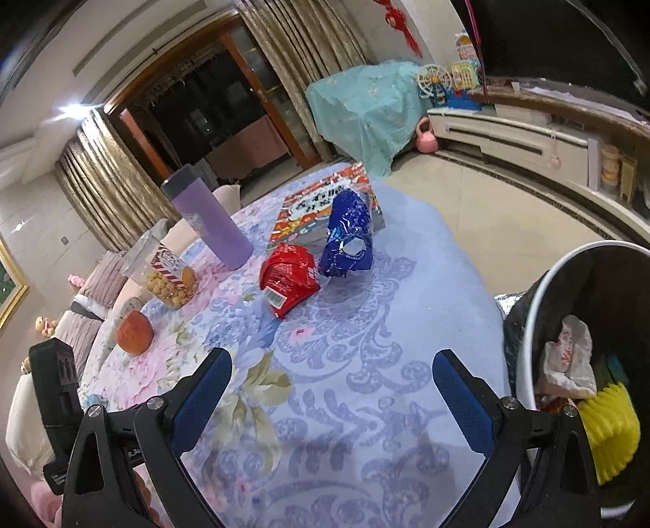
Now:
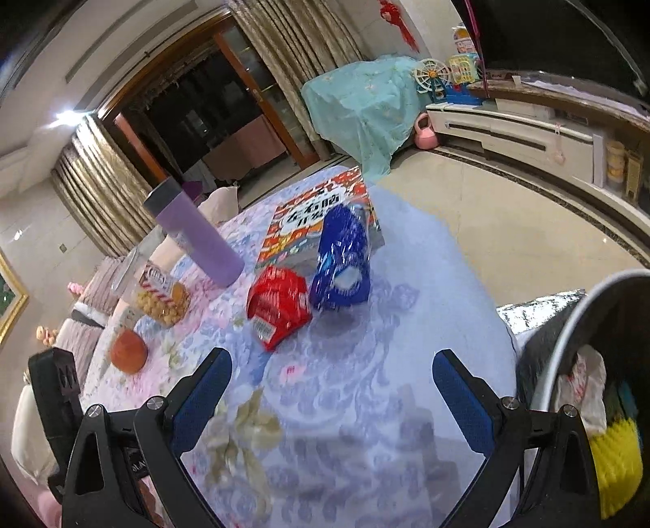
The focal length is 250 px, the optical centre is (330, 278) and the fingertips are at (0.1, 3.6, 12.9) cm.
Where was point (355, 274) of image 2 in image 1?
[360, 244]
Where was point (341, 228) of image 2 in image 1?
[348, 208]
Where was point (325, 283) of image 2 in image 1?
[334, 251]
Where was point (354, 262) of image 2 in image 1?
[359, 235]
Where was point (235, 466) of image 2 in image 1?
[243, 425]
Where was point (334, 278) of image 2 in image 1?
[342, 246]
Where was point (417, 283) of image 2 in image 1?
[415, 256]
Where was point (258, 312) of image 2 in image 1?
[270, 283]
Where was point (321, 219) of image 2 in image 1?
[328, 205]
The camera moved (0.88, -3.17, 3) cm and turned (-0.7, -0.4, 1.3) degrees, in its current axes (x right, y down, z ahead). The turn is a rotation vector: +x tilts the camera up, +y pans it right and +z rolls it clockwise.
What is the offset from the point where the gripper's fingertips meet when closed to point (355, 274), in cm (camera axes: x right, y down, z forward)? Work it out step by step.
Same point in image 1: (360, 244)
Lens distortion: small
With the camera's turn undone = (360, 244) rotated by (0.7, 0.4, -1.3) degrees = (361, 240)
Disparity in y = 240 - 274 = -34 px
Pixels from centre = 240 - 278 = -38 px
Depth = (focal length × move down - pixels from centre × move ahead) / disparity = (250 × (-3.17) - (-38) × 3) / (-34) = (-792.5 - (-114)) / (-34) = -678.5 / (-34) = 20.0 cm
Right of the camera = (x - centre x) × depth / focal length = (355 - 330) × 20.0 / 250 = 2.0 cm
Down from the camera = (y - centre y) × depth / focal length = (274 - 278) × 20.0 / 250 = -0.3 cm
From the fingertips = (right, down, depth) - fingertips = (2.0, -0.3, 20.0) - (0.1, 3.6, 12.9) = (1.9, -3.9, 7.1) cm
Is that point where the fingertips would close? no
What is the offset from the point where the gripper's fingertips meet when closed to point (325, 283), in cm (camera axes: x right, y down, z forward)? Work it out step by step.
Same point in image 1: (334, 251)
Lens distortion: small
With the camera's turn undone = (334, 251) rotated by (0.7, 0.4, -1.3) degrees = (335, 248)
Disparity in y = 248 - 283 = -35 px
Pixels from centre = 248 - 278 = -30 px
Depth = (focal length × move down - pixels from centre × move ahead) / disparity = (250 × (-3.17) - (-30) × 3) / (-35) = (-792.5 - (-90)) / (-35) = -702.5 / (-35) = 20.1 cm
Right of the camera = (x - centre x) × depth / focal length = (325 - 330) × 20.1 / 250 = -0.4 cm
Down from the camera = (y - centre y) × depth / focal length = (283 - 278) × 20.1 / 250 = 0.4 cm
From the fingertips = (right, down, depth) - fingertips = (-0.4, 0.4, 20.1) - (0.1, 3.6, 12.9) = (-0.5, -3.2, 7.2) cm
Is that point where the fingertips would close? no
